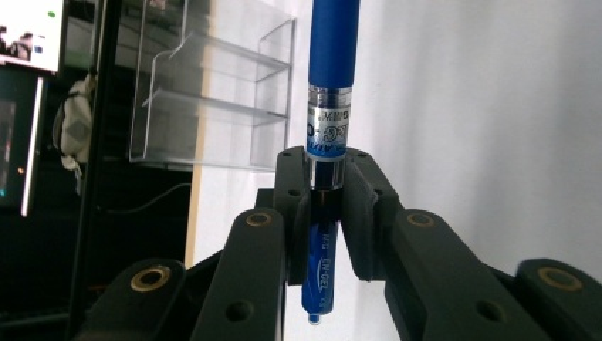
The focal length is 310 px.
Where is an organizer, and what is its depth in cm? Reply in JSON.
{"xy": [209, 121], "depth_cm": 20.4}
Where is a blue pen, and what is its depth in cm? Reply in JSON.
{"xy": [335, 17], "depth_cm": 6.7}
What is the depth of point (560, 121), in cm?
10.7
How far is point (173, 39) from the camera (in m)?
0.23
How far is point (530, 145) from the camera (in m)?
0.11
